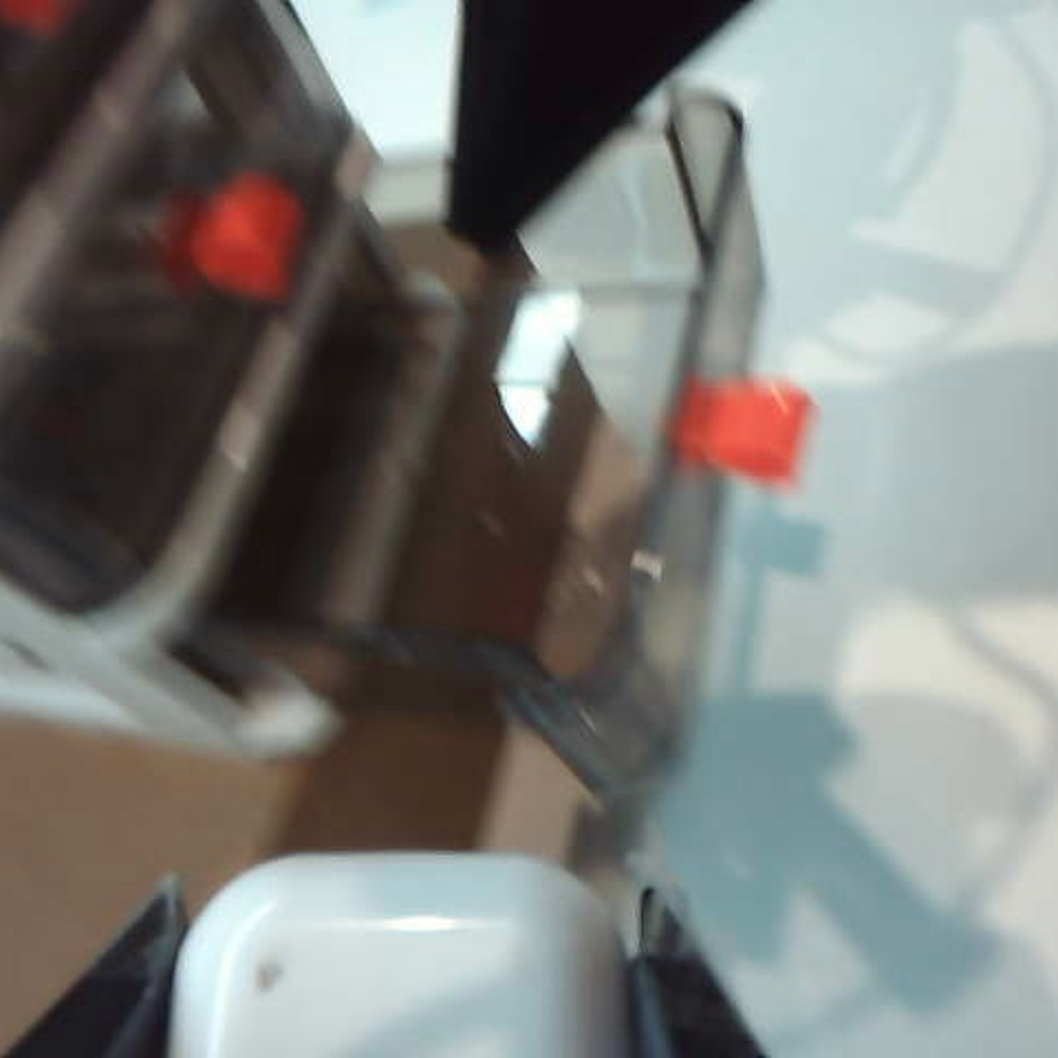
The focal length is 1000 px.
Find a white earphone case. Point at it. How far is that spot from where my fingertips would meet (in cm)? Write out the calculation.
Where the fingertips would meet: pixel (410, 932), depth ≈ 9.5 cm
White earphone case: pixel (402, 973), depth ≈ 8.5 cm
Ahead = object depth − fingertip depth = 8.5 − 9.5 = -1.0 cm
Right of the fingertips ≈ 0.0 cm
Down from the fingertips ≈ 0.0 cm
Distance = √(ahead² + right² + down²) = √((-1.0)² + 0.0² + 0.0²) = 1.0 cm
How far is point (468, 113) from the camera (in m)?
0.174
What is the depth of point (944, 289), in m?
0.331
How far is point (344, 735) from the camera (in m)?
0.234
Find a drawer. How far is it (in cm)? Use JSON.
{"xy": [73, 417], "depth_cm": 16.8}
